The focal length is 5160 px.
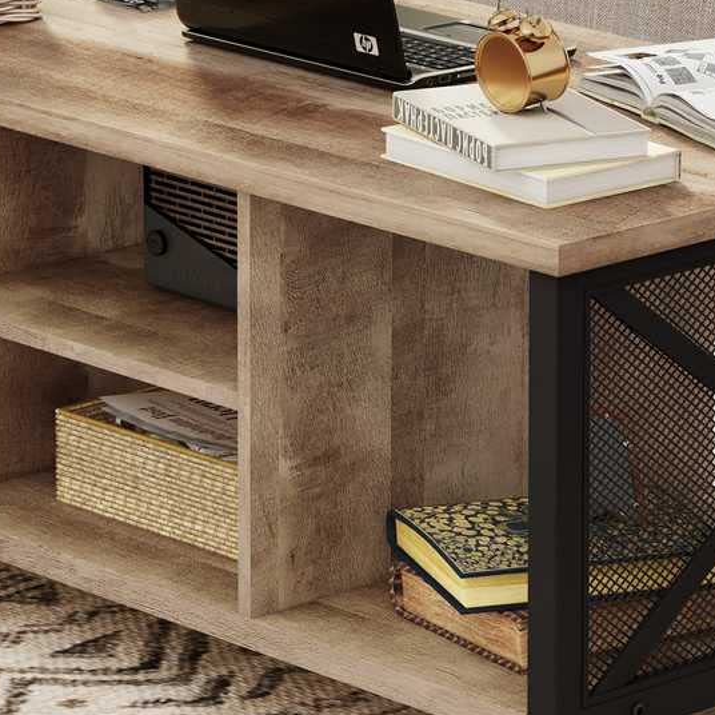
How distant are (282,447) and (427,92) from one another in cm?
29

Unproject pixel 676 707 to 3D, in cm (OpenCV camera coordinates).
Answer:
(22, 24, 359)

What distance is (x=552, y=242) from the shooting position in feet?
10.9

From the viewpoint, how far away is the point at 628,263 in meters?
3.42

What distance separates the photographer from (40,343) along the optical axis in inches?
159

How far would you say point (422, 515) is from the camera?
3.85m

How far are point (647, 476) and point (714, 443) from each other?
59 mm

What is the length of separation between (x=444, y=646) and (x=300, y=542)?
0.52 ft

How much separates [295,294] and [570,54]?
53 centimetres

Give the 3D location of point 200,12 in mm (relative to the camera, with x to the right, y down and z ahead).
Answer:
(-128, -282, 4208)

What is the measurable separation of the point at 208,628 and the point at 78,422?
1.09ft

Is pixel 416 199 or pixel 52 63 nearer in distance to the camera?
pixel 416 199

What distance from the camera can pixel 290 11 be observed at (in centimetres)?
406

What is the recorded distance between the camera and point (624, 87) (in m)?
3.89

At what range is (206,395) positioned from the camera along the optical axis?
12.5ft

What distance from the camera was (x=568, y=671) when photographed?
346 cm

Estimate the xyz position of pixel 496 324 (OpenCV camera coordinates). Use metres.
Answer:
(0.11, -0.02, 3.94)

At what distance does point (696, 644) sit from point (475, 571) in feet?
0.55

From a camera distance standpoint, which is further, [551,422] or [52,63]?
[52,63]

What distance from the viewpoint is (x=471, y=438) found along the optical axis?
3.97 meters
